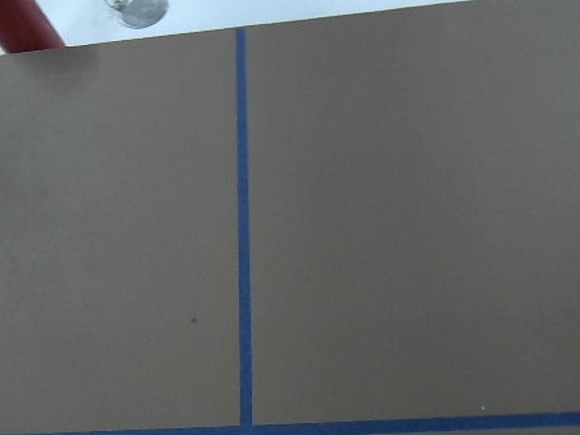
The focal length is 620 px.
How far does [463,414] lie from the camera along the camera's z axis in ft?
1.507

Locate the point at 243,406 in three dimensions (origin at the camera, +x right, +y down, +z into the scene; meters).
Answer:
(-0.036, 0.147, 0.478)

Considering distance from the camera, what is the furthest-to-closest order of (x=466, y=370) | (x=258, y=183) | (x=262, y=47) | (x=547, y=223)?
(x=262, y=47)
(x=258, y=183)
(x=547, y=223)
(x=466, y=370)

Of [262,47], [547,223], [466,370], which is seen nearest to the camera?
[466,370]

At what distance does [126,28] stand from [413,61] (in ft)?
1.220

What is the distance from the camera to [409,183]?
53.8 cm

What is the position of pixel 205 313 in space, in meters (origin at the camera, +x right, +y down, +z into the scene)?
(-0.071, 0.080, 0.511)

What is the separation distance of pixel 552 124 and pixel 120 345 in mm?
419

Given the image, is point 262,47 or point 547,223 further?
point 262,47

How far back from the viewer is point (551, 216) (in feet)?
1.684

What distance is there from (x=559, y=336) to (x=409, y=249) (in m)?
0.131

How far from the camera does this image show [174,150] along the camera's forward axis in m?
0.577

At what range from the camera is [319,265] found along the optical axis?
1.698 feet

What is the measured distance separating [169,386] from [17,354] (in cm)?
13.5

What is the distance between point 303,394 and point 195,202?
0.637 feet

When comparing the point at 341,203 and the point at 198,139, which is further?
the point at 198,139

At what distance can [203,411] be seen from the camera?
47.9 centimetres

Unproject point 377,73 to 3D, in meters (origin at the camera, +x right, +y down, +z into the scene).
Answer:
(0.083, -0.137, 0.587)

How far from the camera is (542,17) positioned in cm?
59.3

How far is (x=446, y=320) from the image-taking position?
0.488 meters

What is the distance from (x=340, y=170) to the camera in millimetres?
551

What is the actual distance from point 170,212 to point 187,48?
182 mm
